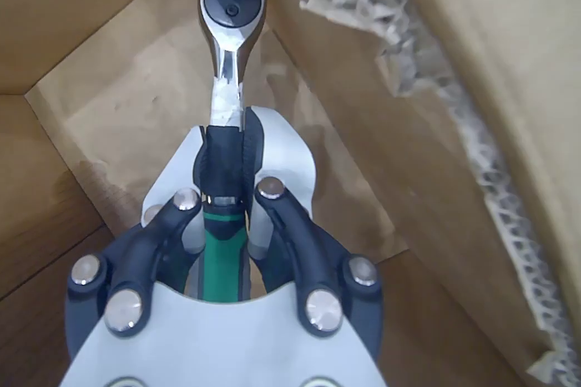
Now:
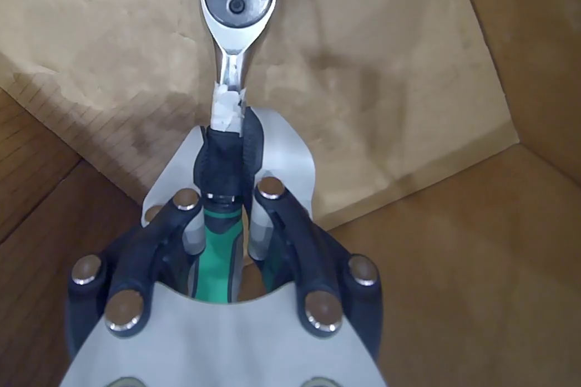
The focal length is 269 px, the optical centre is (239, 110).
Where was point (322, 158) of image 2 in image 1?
hidden
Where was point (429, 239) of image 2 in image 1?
hidden
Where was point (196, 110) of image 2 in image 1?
hidden
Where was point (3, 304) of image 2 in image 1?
[43, 307]
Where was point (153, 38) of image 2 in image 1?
[170, 153]
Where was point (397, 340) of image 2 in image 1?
out of view
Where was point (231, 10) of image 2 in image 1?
moved
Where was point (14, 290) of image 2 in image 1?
[50, 301]
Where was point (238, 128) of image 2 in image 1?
moved
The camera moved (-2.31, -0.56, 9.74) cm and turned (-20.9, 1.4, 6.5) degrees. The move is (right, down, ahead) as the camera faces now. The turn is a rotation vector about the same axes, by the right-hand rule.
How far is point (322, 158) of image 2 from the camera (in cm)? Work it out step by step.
Match in image 1: hidden, so can't triangulate
Depth: about 15.5 cm
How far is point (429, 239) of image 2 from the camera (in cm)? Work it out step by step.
Match in image 1: hidden, so can't triangulate
Depth: about 13.6 cm
